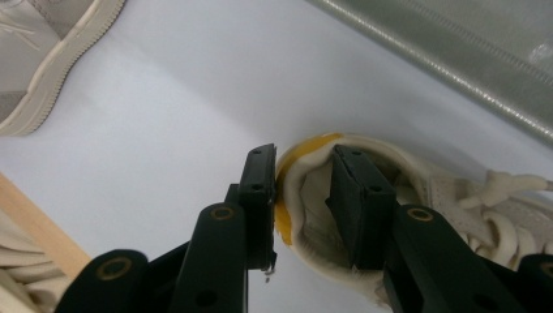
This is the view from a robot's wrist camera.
How far is the spot at <517, 137> from where the picture was taken, in meters? Digits only. 0.147
How far is the spot at <424, 101> from where the picture was taken, in meters? Digits only. 0.156
How far is the spot at <359, 222> from where the picture was taken, in meters? Digits only. 0.076
How far is the spot at <168, 231> from where the picture was taken, in meters? Digits only. 0.181
